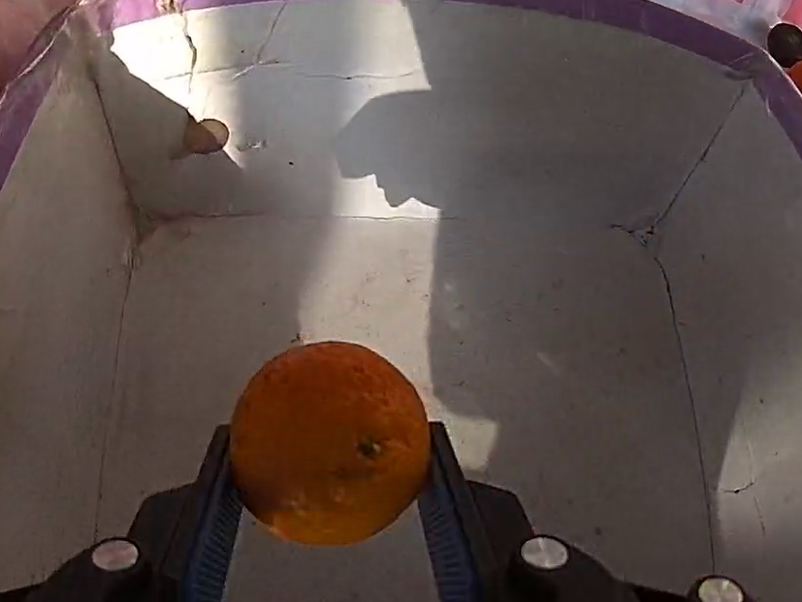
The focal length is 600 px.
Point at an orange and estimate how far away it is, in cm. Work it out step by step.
Position in the image: (327, 435)
Edge pixels: (329, 342), (329, 545)
Span in the image = 545 - 342 = 203 px
Real span ~ 3.6 cm
Distance from the camera = focal length * real span / span in the image = 600 * 3.6 / 203 = 10.6 cm
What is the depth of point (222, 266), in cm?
24.6
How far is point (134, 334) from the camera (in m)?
0.231
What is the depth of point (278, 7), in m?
0.175
